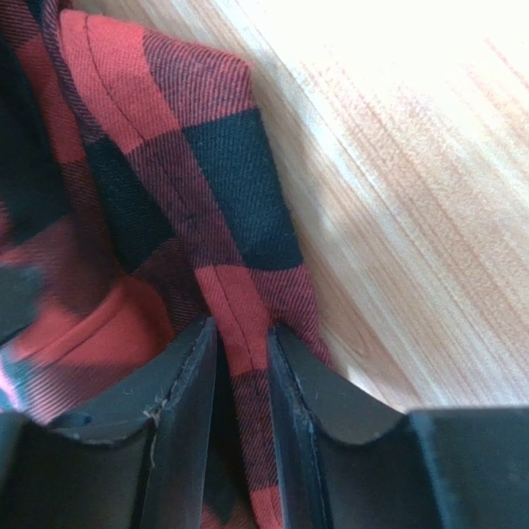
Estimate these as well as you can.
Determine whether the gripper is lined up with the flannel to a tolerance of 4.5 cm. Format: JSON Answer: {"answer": false}
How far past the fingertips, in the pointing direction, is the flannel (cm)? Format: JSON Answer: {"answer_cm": 3.2}
